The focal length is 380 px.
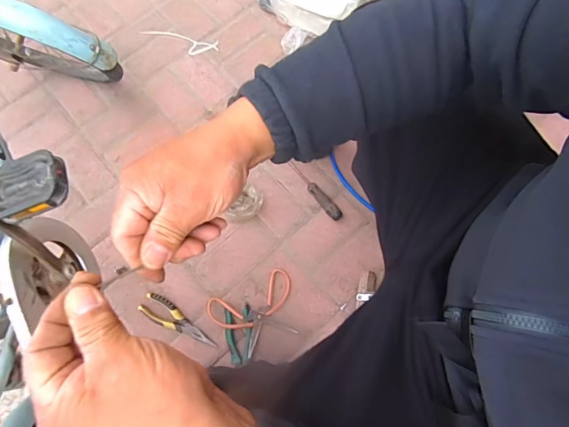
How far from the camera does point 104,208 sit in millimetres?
920

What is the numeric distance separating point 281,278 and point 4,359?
21.17 inches

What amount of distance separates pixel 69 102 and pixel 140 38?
0.27 m

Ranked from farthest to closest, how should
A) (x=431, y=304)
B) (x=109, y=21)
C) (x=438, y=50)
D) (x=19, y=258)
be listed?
1. (x=109, y=21)
2. (x=19, y=258)
3. (x=431, y=304)
4. (x=438, y=50)

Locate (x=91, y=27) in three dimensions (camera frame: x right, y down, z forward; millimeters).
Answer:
(-558, -537, 1074)

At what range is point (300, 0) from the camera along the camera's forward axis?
971mm

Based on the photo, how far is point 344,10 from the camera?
1.00 metres

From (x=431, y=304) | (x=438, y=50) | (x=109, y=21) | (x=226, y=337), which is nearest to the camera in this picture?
(x=438, y=50)

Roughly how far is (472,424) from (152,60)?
3.561 ft

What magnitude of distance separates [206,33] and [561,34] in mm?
994

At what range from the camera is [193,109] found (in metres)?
1.00

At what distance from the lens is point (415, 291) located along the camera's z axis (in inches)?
15.86

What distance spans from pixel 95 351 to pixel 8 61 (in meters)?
0.86

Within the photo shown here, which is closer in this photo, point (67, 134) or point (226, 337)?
point (226, 337)

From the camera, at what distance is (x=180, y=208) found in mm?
268

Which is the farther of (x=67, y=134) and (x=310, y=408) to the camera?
(x=67, y=134)

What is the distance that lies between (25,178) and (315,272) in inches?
23.88

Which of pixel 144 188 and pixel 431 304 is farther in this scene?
pixel 431 304

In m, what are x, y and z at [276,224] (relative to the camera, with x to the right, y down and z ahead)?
(-0.019, 0.026, 0.910)

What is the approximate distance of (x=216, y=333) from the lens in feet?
2.79

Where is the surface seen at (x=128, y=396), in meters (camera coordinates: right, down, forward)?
(-0.088, 0.103, 0.213)

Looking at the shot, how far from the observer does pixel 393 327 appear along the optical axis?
1.308 feet

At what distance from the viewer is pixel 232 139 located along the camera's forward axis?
28.3 centimetres
